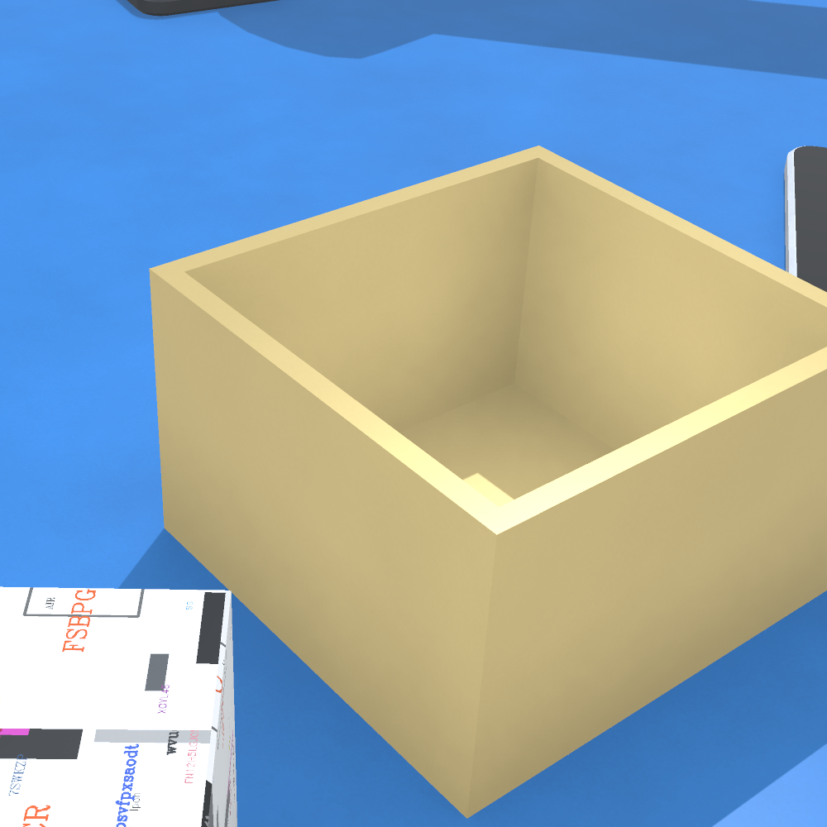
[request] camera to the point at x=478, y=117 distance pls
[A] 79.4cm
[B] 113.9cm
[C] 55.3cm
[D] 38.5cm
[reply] C
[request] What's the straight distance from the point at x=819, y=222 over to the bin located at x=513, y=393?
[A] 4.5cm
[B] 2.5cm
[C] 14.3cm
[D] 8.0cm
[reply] C
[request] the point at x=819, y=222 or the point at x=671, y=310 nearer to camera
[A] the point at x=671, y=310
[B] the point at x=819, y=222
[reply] A
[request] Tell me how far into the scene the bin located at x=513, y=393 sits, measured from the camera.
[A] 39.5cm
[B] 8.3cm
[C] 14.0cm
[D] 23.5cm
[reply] A
